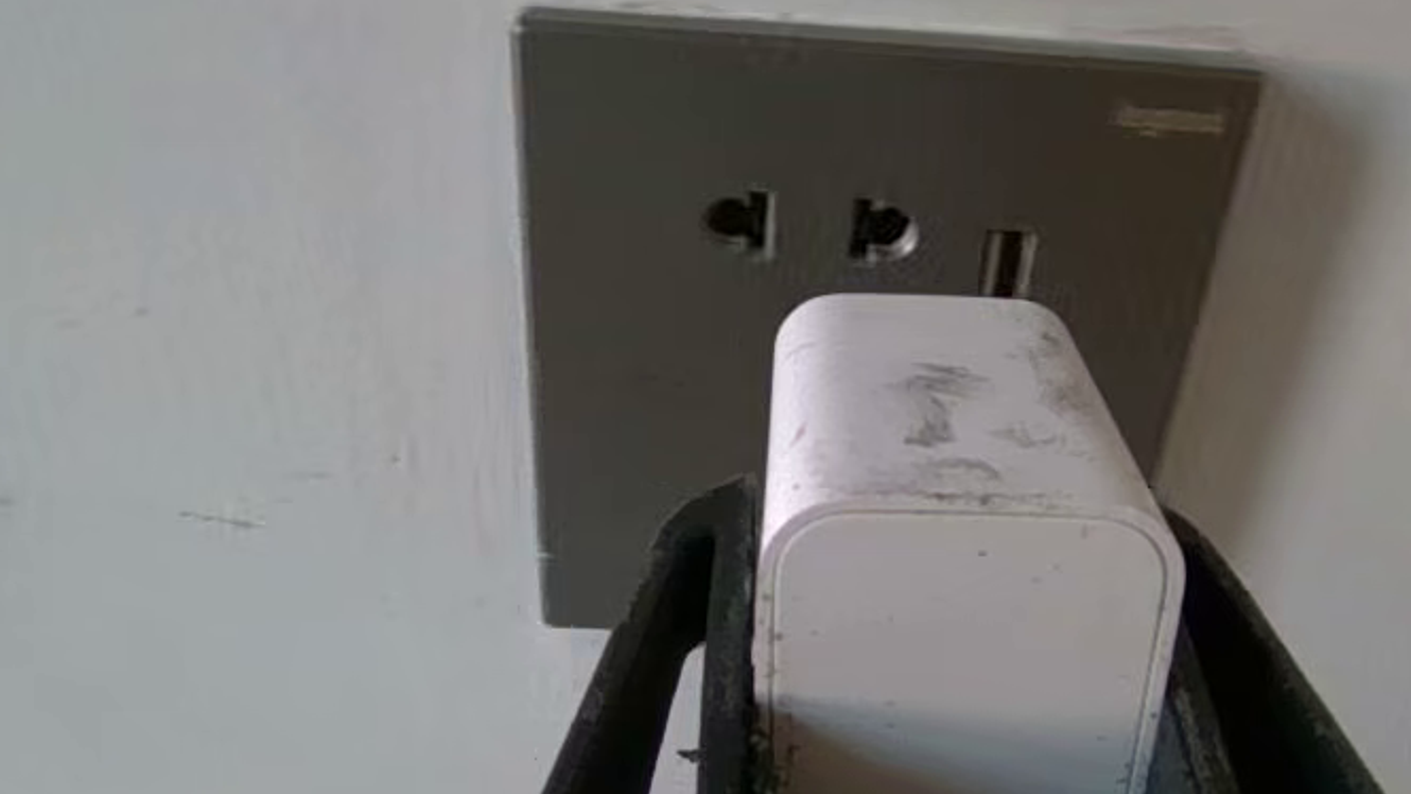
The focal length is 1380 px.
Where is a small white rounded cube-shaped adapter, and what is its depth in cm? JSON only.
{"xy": [972, 570], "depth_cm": 9.2}
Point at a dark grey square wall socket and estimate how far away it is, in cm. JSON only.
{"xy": [775, 166], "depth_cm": 16.6}
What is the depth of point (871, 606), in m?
0.093
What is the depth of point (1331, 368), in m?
0.197
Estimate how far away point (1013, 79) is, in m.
0.162
